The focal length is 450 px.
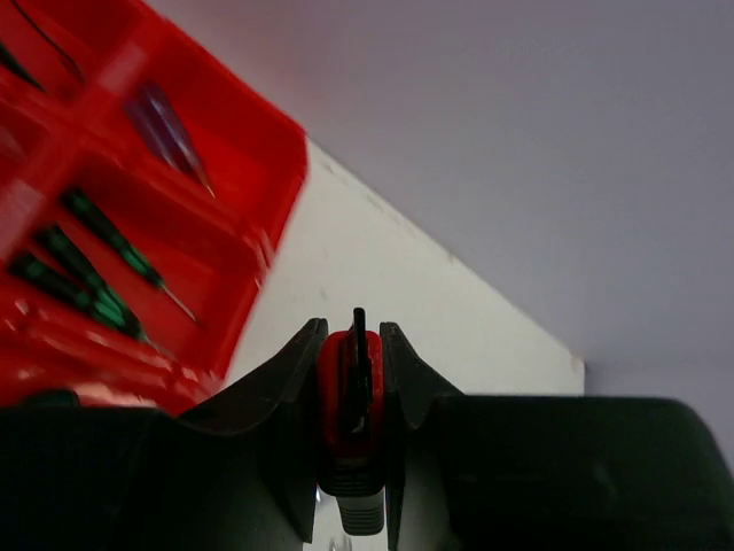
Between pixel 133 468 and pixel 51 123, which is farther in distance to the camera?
pixel 51 123

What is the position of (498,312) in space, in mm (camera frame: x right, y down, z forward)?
(203, 50, 710)

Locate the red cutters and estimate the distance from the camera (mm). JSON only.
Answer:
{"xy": [338, 396], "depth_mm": 98}

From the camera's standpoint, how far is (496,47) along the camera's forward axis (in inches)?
13.75

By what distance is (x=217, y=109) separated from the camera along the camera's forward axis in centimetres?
38.9

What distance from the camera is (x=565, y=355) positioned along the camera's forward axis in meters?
0.836

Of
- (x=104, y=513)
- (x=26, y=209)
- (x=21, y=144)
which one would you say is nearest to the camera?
(x=104, y=513)

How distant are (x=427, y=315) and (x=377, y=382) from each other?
509 mm

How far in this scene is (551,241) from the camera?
1.791 ft

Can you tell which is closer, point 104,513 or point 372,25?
point 104,513

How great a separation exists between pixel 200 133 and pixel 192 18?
99 millimetres

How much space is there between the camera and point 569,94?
1.204ft

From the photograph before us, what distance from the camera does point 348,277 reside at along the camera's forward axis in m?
0.519

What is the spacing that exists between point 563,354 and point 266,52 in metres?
0.710

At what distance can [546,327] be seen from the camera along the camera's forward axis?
0.739m

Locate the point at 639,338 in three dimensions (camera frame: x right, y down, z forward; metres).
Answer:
(0.420, 0.088, 0.693)

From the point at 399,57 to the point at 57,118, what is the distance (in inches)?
10.20

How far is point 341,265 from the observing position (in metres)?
0.515
